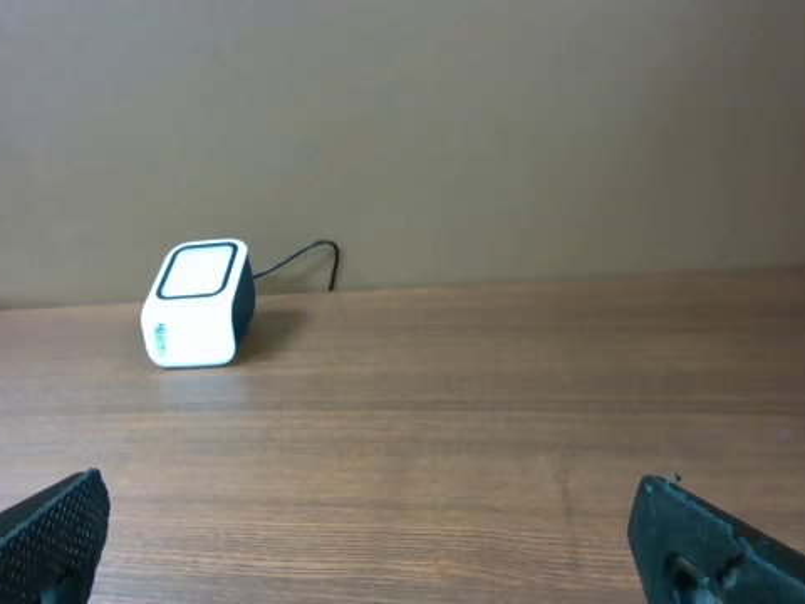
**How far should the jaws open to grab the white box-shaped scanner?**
Somewhere near 4.1in.

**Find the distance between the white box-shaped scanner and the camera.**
Somewhere near 19.5in.

